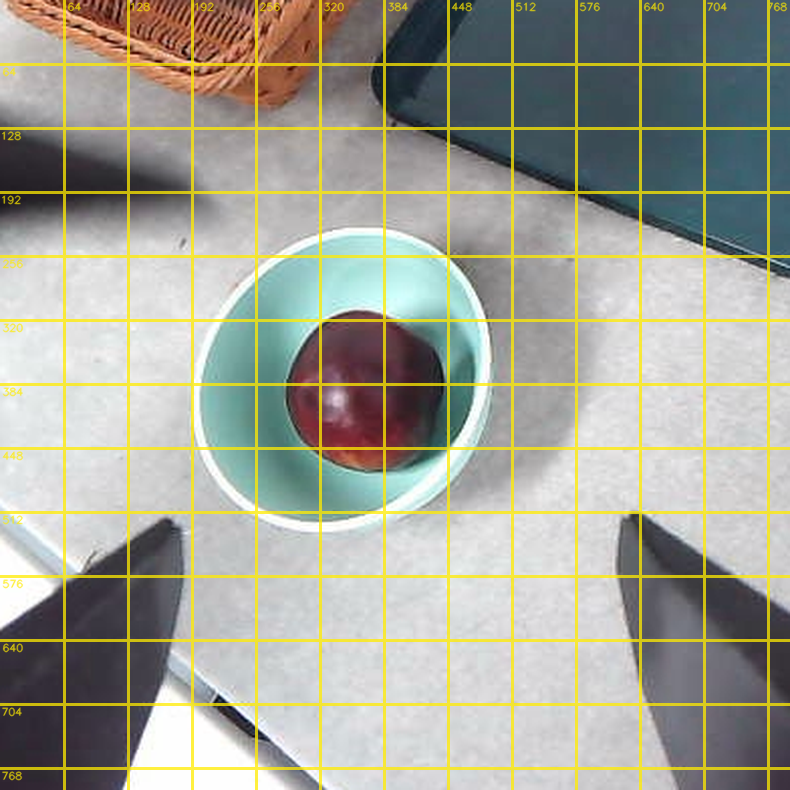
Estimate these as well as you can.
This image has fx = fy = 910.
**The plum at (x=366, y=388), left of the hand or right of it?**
left

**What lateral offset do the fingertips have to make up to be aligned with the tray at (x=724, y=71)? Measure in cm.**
right 14.0 cm

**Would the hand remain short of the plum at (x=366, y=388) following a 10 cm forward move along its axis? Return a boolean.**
true

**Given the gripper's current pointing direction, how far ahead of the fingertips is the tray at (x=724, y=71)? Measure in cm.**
29.8 cm

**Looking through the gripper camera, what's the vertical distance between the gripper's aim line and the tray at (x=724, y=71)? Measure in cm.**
up 3.3 cm

